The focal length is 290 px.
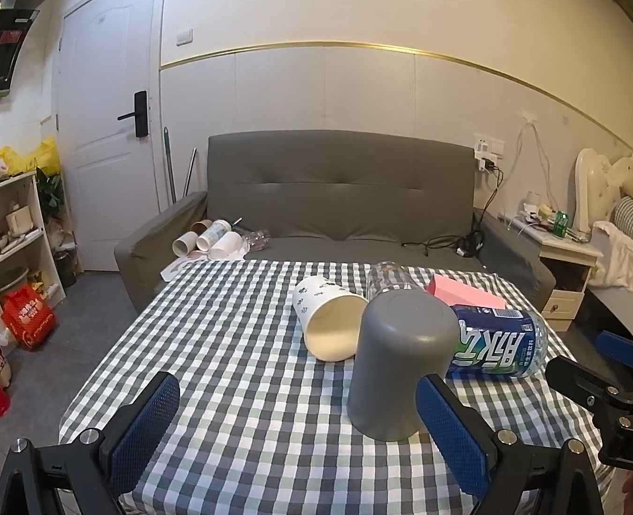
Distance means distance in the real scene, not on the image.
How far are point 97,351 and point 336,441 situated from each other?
1207 millimetres

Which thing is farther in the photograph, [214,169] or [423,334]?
[214,169]

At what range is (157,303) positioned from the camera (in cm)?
35.2

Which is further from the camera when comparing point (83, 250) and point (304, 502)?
point (83, 250)

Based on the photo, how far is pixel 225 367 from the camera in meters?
0.257

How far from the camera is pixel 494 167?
42.32 inches

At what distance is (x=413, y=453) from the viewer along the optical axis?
17.3 centimetres

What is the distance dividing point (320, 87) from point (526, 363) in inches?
48.67

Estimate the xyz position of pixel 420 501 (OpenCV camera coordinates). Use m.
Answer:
(0.076, 0.160, 0.134)

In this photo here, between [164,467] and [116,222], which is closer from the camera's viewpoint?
[164,467]

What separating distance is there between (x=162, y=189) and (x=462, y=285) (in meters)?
1.450

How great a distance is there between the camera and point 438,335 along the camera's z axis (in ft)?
0.521

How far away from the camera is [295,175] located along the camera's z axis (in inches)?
45.50

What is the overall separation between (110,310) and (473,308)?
1.530m

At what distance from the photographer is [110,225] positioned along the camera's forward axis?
1423 mm

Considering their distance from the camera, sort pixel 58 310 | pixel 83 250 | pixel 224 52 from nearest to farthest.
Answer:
1. pixel 224 52
2. pixel 58 310
3. pixel 83 250

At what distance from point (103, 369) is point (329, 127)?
1199 mm

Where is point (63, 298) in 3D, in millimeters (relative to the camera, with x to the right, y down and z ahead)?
(-1531, 195, 1251)

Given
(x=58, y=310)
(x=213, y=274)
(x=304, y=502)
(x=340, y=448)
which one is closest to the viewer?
(x=304, y=502)

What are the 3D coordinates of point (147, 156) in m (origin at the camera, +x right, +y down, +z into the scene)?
(-0.859, -0.552, 1.261)

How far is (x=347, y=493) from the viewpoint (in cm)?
14.5

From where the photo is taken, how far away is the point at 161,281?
86.9 centimetres

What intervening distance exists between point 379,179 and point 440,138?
1.243 ft
